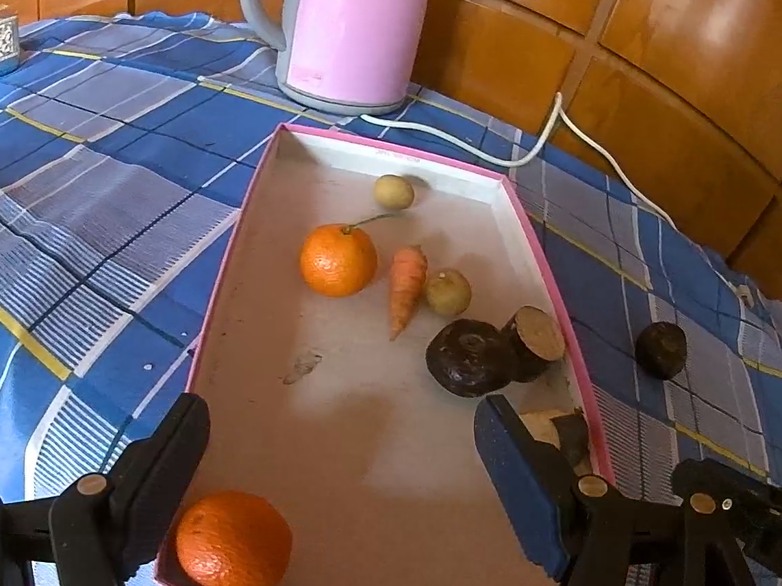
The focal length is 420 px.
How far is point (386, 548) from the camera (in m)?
0.142
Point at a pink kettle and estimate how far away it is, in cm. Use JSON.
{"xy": [345, 43], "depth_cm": 34.4}
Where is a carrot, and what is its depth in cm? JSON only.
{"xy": [410, 262], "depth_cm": 23.0}
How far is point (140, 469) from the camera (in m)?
0.076
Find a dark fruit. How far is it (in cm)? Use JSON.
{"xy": [471, 358], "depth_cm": 18.7}
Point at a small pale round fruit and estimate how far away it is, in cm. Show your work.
Location: (448, 293)
Edge pixels: (432, 276), (465, 309)
Apparent size = √((465 − 432)² + (309 − 276)²) = 47 px
Physical size ≈ 2.6 cm
Depth = focal length × physical size / apparent size = 420 × 2.6 / 47 = 23.2 cm
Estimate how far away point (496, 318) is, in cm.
24.2
